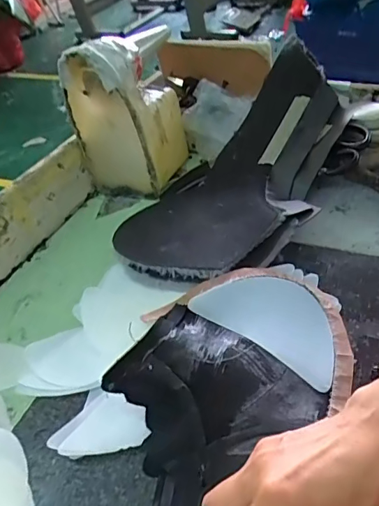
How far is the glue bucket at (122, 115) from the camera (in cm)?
62.1
